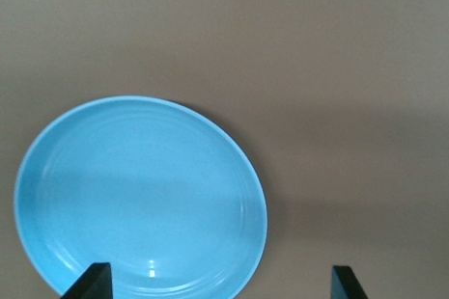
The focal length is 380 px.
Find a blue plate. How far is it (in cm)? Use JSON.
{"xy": [132, 182], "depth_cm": 30.8}
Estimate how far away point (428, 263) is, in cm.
32.7
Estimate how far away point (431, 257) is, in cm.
32.5
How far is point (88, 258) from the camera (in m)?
0.325
